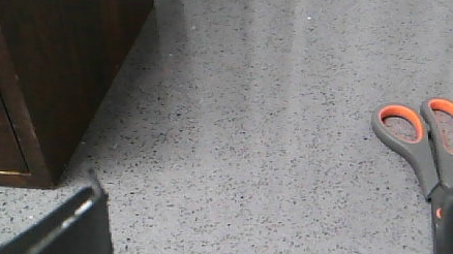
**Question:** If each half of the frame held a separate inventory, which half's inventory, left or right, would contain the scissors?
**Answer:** Right

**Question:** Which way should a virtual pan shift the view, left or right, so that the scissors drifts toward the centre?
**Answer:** Right

